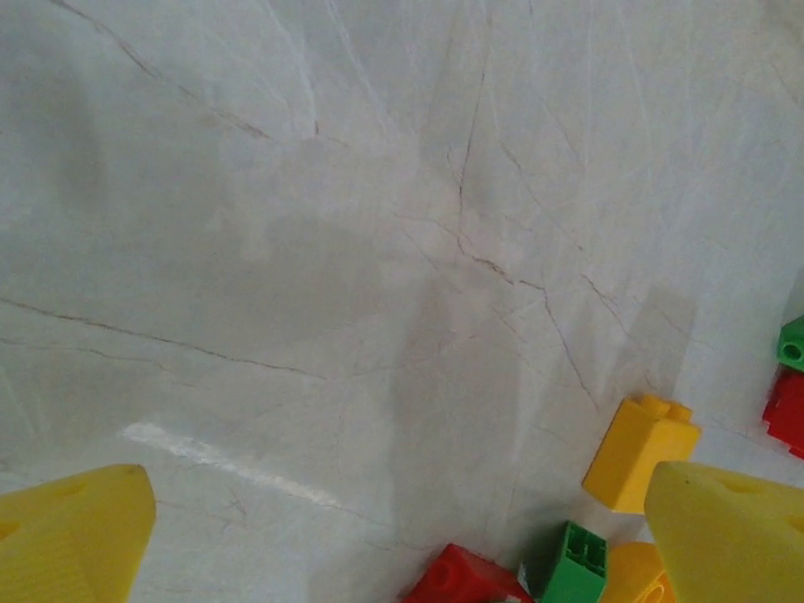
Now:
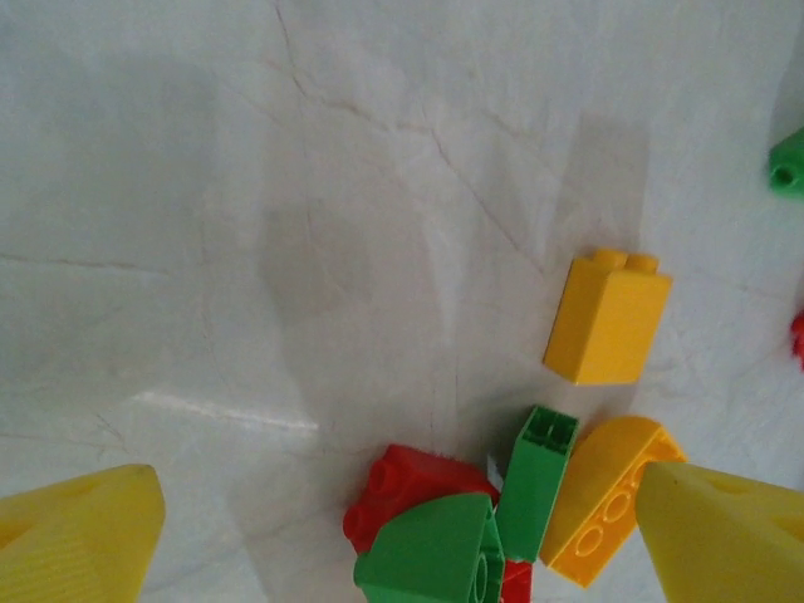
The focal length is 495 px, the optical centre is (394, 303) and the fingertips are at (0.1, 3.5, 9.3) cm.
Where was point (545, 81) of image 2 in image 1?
[632, 258]
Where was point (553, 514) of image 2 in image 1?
out of view
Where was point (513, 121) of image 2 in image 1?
[603, 285]
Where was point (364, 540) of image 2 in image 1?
out of view
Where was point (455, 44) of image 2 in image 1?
[575, 224]
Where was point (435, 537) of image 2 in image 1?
out of view
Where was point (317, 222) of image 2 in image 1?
[443, 351]
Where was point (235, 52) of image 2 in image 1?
[422, 216]
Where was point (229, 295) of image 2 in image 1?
[363, 402]
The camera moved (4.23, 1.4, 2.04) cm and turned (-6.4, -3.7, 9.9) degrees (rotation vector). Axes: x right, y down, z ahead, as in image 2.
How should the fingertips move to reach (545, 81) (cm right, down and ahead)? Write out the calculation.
In image 1: (632, 258)
Lens distortion: small
Corrected for the turn = (632, 258) rotated by (6.4, 3.7, -9.9) degrees = (661, 153)
Parallax in x = 661 − 545 = 116 px
Pixels from centre = 661 − 394 = 267 px
Depth = (focal length × move right − pixels from centre × move ahead) / parallax = (495 × 4.23 − 267 × 2.04) / 116 = (2093.85 − 544.68) / 116 = 1549.17 / 116 = 13.4 cm
Right of the camera = (x − centre x) × depth / focal length = (545 − 394) × 13.4 / 495 = 4.1 cm
Down from the camera = (y − centre y) × depth / focal length = (81 − 303) × 13.4 / 495 = -6.0 cm
Offset = (right, down, depth) − fingertips = (4.1, -6.0, 13.4) − (0.1, 3.5, 9.3) = (4.0, -9.5, 4.1) cm
Between the fingers? no
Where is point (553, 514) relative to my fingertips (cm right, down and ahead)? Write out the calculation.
In image 1: out of view, so can't triangulate
Depth ≈ 17.6 cm
Right of the camera = (x − centre x) × depth / focal length = (553 − 394) × 17.6 / 495 = 5.7 cm
Down from the camera = (y − centre y) × depth / focal length = (514 − 303) × 17.6 / 495 = 7.5 cm
Offset = (right, down, depth) − fingertips = (5.7, 7.5, 17.6) − (0.1, 3.5, 9.3) = (5.6, 4.0, 8.3) cm
Between the fingers? no
